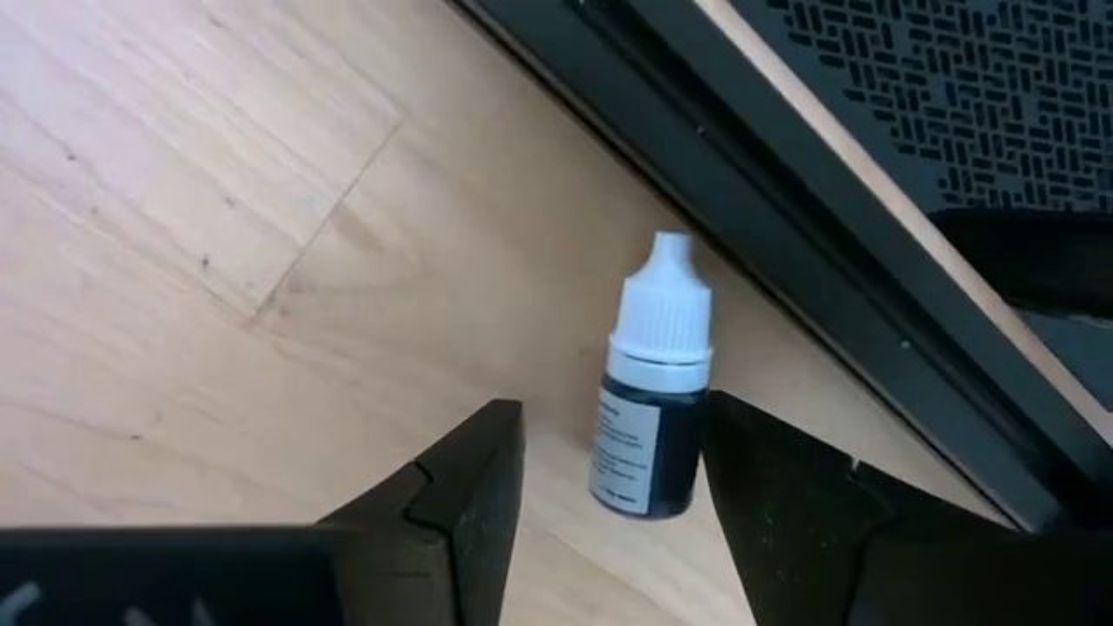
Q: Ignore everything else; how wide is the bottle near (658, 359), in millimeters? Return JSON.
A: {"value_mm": 17}
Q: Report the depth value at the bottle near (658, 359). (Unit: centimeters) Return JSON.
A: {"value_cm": 9.2}
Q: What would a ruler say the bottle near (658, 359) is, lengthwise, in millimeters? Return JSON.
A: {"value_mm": 48}
